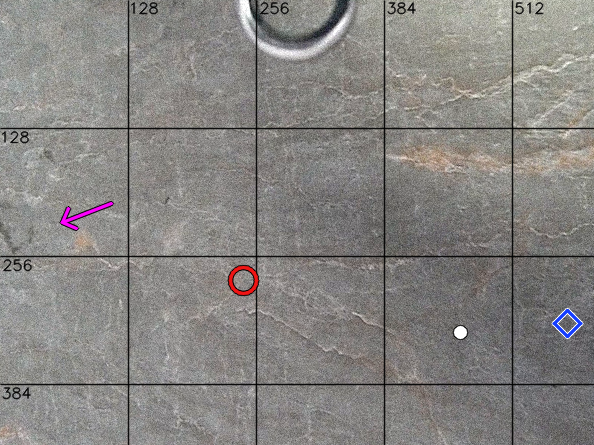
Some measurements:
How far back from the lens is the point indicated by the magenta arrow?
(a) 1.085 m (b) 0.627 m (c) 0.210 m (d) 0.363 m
d
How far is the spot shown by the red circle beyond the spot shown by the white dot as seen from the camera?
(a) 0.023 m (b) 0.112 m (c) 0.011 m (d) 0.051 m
d
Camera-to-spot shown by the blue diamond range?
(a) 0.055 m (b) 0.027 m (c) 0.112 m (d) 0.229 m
d
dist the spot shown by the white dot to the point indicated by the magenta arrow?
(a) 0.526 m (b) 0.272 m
b
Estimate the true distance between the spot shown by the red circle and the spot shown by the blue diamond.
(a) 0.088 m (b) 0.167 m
b
